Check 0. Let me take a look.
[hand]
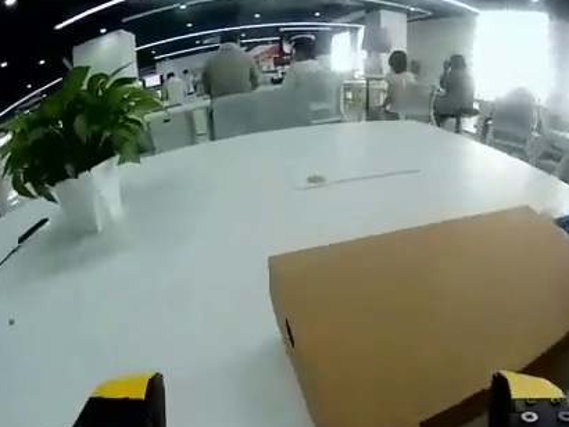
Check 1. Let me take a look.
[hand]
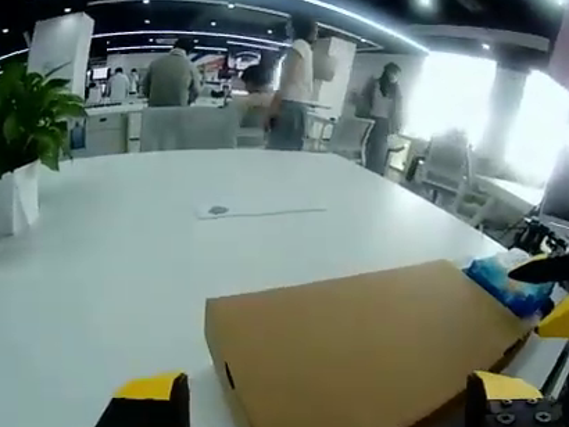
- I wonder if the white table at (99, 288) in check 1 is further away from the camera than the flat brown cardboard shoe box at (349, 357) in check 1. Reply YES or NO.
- YES.
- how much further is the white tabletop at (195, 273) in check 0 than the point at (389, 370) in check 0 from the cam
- About 23.8 centimeters.
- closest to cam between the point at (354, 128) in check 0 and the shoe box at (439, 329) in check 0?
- The shoe box at (439, 329) in check 0.
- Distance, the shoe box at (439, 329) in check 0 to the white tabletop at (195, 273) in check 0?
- About 30.2 centimeters.
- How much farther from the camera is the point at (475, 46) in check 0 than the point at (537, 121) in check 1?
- 89.9 centimeters.
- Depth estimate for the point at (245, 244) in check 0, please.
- About 41.5 centimeters.
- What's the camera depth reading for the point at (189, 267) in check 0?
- About 37.9 centimeters.
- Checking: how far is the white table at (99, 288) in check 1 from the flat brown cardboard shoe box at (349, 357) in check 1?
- About 34.2 centimeters.
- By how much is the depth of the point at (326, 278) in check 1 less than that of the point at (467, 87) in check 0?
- 215.2 centimeters.
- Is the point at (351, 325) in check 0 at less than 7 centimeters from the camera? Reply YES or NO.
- NO.
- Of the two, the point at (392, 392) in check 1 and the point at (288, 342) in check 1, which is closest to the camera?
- The point at (392, 392) in check 1.
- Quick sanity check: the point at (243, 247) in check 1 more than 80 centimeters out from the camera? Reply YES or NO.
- NO.
